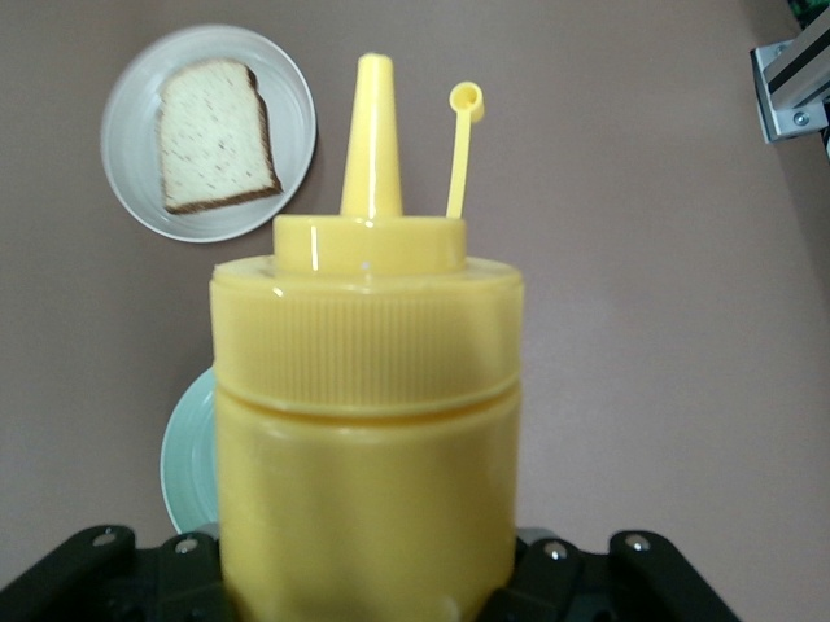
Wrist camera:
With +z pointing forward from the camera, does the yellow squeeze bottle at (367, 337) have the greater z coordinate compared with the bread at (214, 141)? No
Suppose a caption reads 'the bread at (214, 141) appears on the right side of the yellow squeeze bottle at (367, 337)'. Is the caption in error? Yes
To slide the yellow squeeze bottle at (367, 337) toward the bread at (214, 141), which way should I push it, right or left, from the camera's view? Left
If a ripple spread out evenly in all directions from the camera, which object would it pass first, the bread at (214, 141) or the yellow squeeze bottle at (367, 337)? The yellow squeeze bottle
